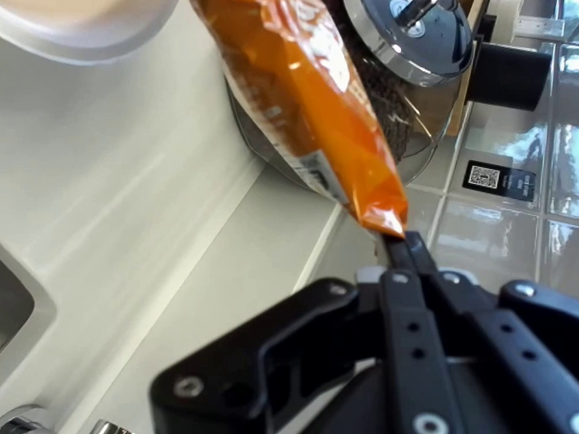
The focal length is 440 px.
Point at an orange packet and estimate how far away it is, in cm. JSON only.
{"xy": [315, 120], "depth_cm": 13.5}
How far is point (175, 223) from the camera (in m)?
0.39
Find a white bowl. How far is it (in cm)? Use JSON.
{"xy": [79, 58], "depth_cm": 18.8}
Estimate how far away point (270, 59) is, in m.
0.13
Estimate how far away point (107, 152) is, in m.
0.29
